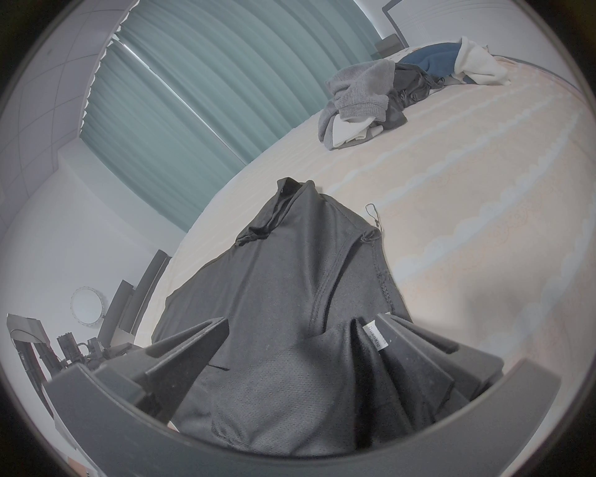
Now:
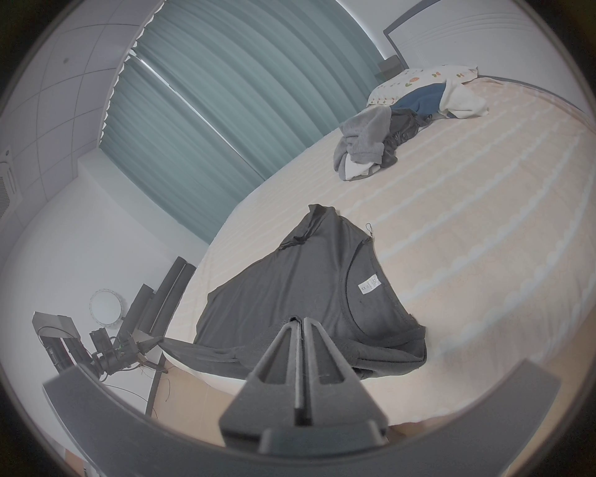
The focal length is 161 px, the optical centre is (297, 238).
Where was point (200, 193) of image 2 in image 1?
[179, 180]
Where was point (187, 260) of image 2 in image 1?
[168, 253]
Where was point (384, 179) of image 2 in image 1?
[390, 141]
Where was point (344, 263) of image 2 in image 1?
[324, 280]
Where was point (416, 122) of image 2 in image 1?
[427, 82]
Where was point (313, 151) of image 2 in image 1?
[298, 130]
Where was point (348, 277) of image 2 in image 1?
[331, 309]
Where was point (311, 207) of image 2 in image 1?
[280, 183]
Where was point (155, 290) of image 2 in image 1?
[134, 286]
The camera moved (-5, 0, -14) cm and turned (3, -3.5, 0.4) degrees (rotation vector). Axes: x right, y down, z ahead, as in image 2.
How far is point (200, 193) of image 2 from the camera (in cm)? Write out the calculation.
In image 1: (179, 180)
Lens distortion: too large to triangulate
Depth ≈ 181.5 cm
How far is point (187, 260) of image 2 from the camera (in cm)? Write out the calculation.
In image 1: (168, 253)
Lens distortion: too large to triangulate
Depth ≈ 216.3 cm
